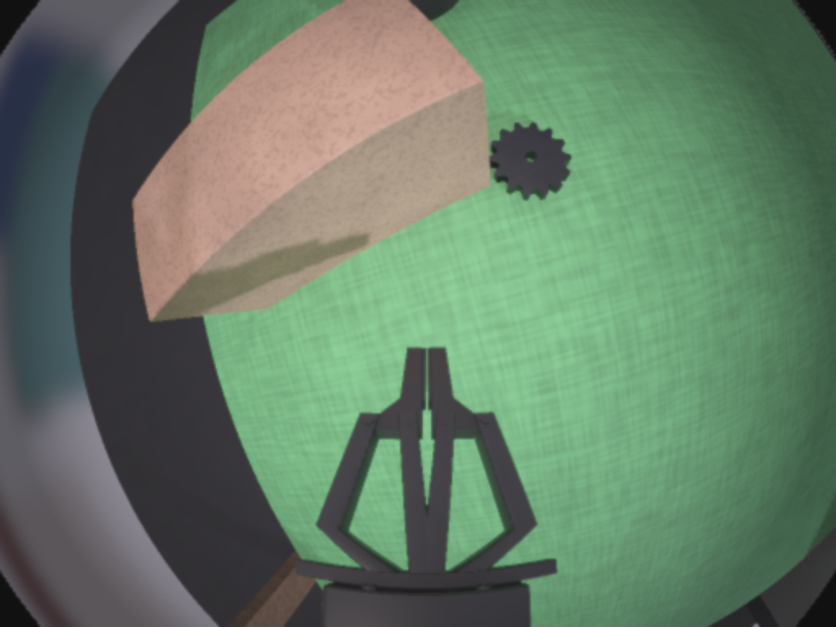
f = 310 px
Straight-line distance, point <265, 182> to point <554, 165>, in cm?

15.4 centimeters

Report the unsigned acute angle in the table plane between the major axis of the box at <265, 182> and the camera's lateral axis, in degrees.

25°

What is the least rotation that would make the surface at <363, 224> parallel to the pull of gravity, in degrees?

0°

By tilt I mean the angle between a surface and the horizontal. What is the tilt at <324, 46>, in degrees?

0°

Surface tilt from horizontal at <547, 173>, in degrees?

0°

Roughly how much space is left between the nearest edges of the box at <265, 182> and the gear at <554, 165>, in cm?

0.5 centimeters

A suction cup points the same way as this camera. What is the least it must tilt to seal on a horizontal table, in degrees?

14°

